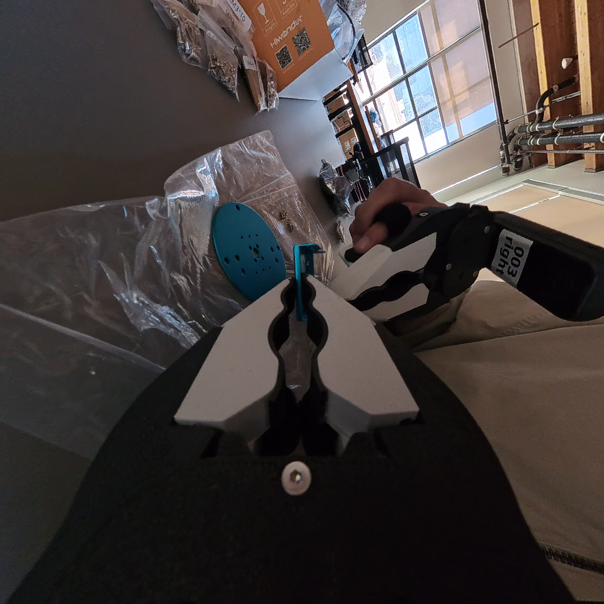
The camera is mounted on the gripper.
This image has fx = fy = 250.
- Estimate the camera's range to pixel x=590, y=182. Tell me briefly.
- Measured from the camera, pixel x=590, y=182 is 3260 millimetres away.
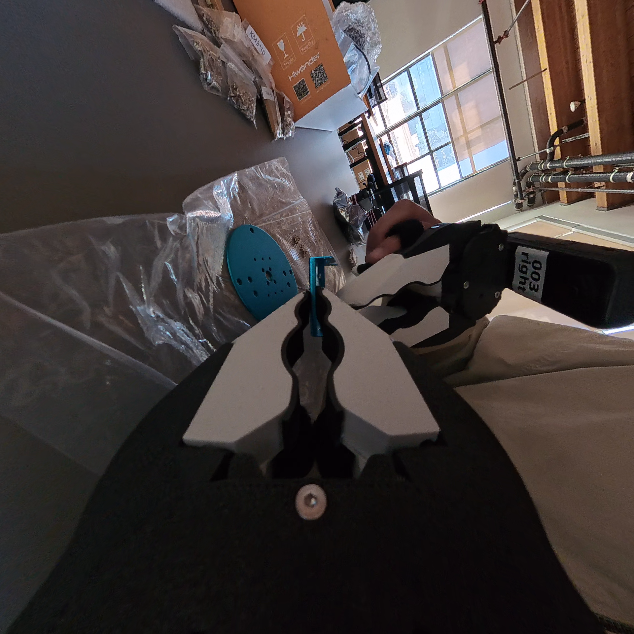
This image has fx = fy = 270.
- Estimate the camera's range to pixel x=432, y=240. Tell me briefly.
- Measured from the camera, pixel x=432, y=240 is 183 millimetres away.
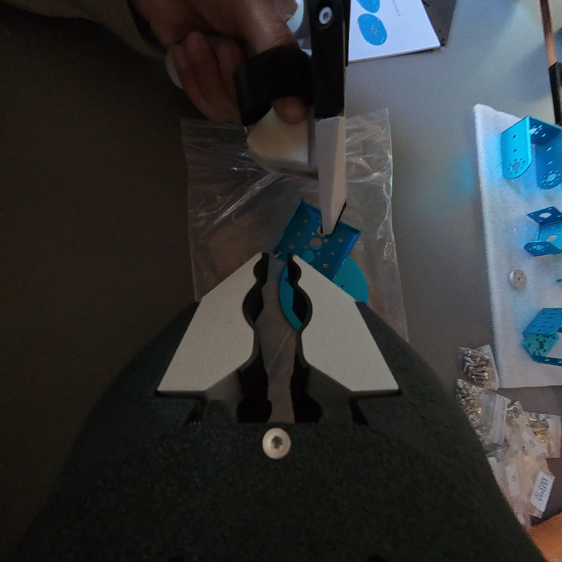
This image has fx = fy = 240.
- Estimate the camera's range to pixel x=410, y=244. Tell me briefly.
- Measured from the camera, pixel x=410, y=244 is 228 millimetres away.
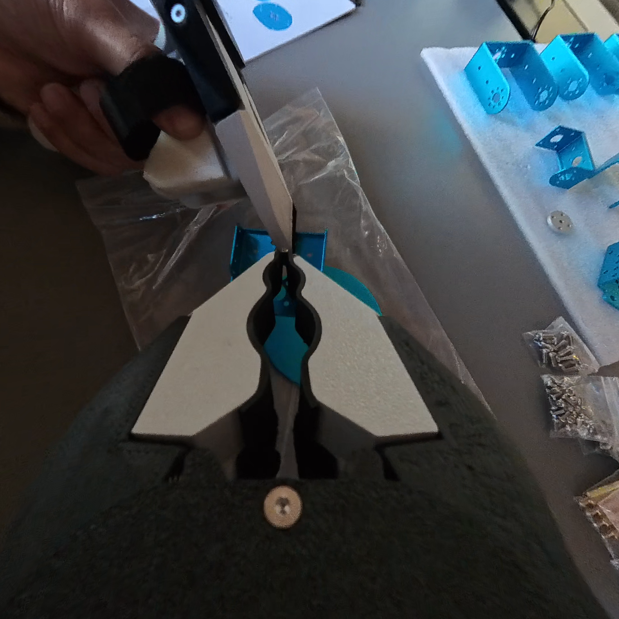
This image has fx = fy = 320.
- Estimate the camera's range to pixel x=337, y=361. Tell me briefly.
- Measured from the camera, pixel x=337, y=361 is 82 millimetres away.
